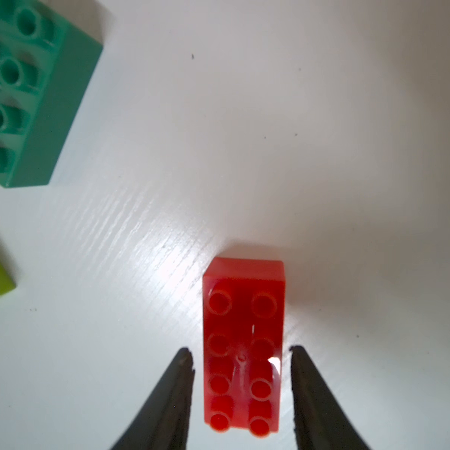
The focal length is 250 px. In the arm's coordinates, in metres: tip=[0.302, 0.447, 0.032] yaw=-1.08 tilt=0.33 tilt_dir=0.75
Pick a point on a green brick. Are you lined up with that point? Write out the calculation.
Green brick: at (15, 92)
Spot straight below the gripper: (236, 366)
Offset right in the image ≈ -0.086 m
Offset up in the image ≈ 0.094 m
Image right, in the arm's axes = (cos(yaw), sin(yaw)) = (cos(-1.08), sin(-1.08)) = (0.471, -0.882)
Image up, in the arm's axes = (-sin(yaw), cos(yaw)) = (0.882, 0.471)
Move = offset right × image right + offset up × image up = -0.086 × (0.471, -0.882) + 0.094 × (0.882, 0.471) = (0.042, 0.120) m
New position = tip + move = (0.302, 0.447) + (0.042, 0.120) = (0.344, 0.567) m
Length of the move = √(0.042² + 0.120²) = 0.127 m
Lined up (within 0.02 m)? 0.127 ≥ 0.02, so no
